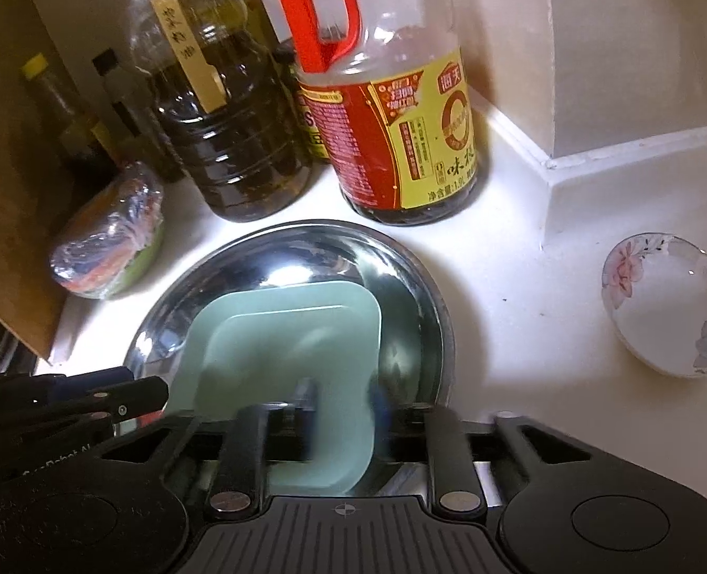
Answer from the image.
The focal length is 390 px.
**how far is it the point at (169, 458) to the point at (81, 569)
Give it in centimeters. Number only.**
3.3

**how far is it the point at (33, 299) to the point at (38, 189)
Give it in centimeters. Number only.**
12.9

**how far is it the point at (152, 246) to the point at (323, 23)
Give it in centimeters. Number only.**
24.9

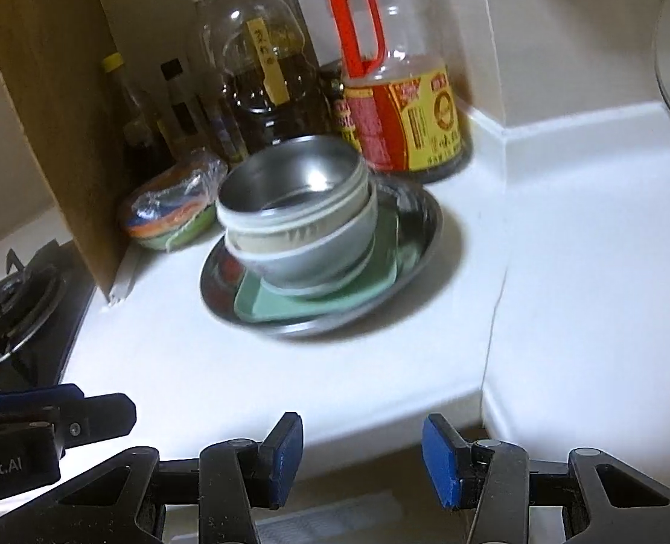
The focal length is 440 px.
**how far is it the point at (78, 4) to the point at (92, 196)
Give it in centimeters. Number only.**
29.5

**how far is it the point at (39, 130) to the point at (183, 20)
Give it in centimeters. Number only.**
32.5

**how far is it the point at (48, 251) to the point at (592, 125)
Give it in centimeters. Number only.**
69.0

